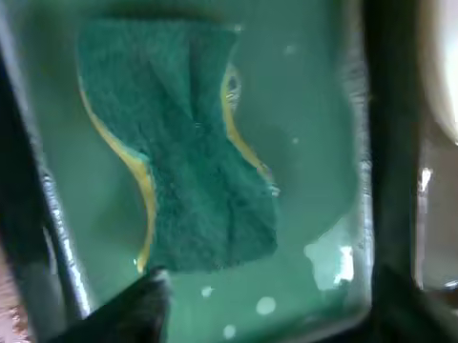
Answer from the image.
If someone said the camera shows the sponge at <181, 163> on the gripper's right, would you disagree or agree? Disagree.
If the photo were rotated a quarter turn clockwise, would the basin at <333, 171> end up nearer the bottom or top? Bottom.
